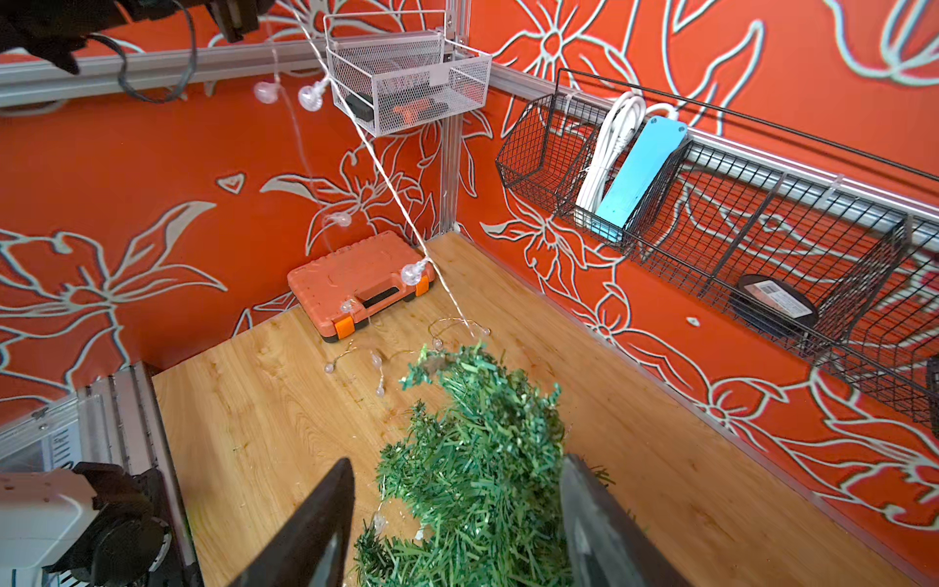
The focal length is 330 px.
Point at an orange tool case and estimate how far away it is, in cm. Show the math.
Pixel: (357, 276)
Edges: (305, 311), (414, 250)
Apparent size = √((414 - 305)² + (311 - 250)²) = 125 px
Physical size ≈ 26.5 cm
Depth = focal length × physical size / apparent size = 330 × 26.5 / 125 = 70.0 cm
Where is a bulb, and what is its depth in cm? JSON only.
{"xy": [265, 88], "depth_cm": 52.1}
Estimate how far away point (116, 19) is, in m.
0.211
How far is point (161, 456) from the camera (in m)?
0.498
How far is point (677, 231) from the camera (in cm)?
53.7
